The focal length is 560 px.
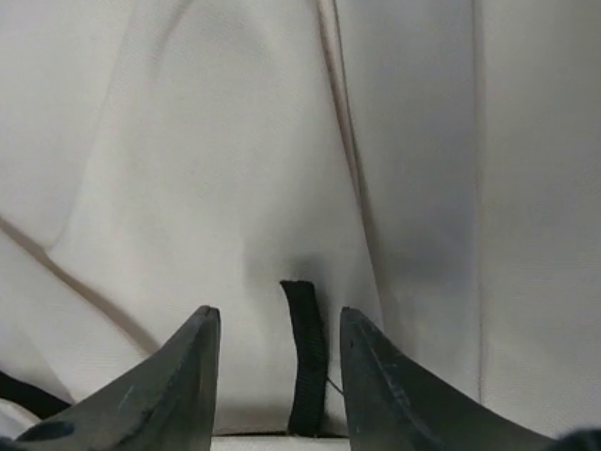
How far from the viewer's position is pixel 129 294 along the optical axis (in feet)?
0.73

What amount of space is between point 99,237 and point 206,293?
0.05 m

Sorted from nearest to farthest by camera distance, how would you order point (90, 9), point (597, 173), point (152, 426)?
point (152, 426) < point (597, 173) < point (90, 9)

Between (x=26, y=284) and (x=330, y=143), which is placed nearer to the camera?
(x=330, y=143)

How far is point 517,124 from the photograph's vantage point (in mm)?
158

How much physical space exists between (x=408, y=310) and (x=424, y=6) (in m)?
0.09

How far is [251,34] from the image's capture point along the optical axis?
179 mm

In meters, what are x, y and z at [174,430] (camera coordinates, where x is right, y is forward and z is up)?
(-0.022, 0.099, -0.035)

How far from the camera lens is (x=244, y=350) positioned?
0.20 metres

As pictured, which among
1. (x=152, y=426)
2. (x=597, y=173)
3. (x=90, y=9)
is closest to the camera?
(x=152, y=426)

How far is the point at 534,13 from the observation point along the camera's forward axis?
0.481 feet

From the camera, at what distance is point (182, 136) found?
196 millimetres

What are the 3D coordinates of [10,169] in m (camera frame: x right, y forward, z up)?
(-0.129, 0.244, 0.025)

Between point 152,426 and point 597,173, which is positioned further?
point 597,173

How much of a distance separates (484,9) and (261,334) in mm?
128

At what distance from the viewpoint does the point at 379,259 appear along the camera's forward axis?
184 millimetres

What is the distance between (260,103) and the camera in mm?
183

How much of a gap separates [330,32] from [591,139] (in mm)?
80

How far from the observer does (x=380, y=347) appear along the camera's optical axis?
0.12 meters

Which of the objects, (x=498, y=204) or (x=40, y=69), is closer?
(x=498, y=204)

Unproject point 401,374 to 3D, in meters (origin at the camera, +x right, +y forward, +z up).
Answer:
(0.019, 0.110, -0.028)

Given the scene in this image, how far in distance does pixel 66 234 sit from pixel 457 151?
16.0 centimetres
